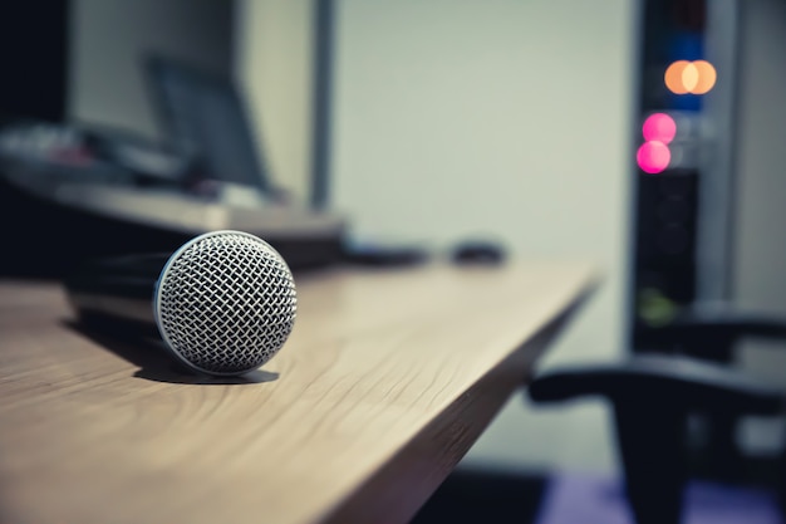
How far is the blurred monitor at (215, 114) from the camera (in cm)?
142.5
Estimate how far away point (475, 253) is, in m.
1.70
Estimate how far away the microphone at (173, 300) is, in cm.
38.8
